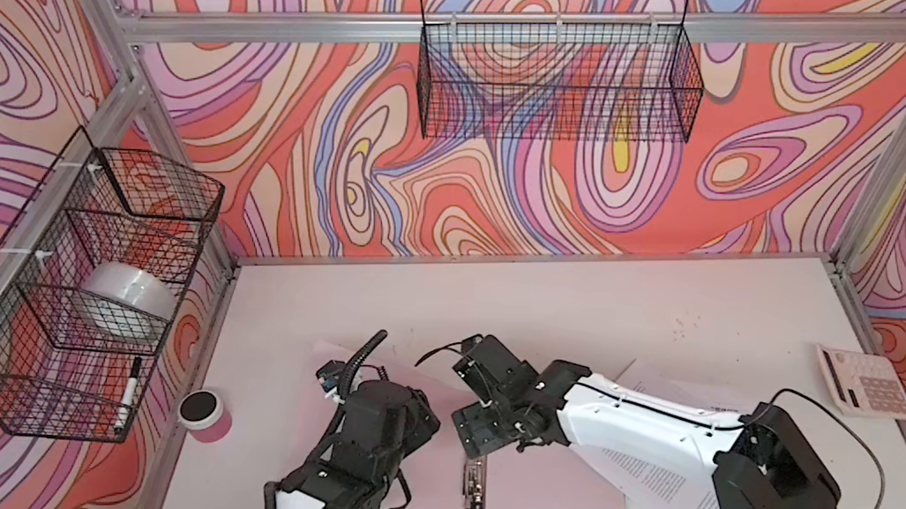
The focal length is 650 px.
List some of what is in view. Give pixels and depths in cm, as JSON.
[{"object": "white tape roll", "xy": [122, 287], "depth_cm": 73.5}, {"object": "pink tape roll", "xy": [199, 410], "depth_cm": 95.3}]
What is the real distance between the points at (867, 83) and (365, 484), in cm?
96.8
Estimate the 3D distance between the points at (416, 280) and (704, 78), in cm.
62.2
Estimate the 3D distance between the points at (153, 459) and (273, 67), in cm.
63.8
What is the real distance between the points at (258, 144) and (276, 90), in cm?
11.2
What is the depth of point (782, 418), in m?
0.546
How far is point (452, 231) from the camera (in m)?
1.236
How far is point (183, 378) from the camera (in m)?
1.110
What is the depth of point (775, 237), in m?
1.270
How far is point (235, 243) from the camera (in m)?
1.233
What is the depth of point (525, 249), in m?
1.266
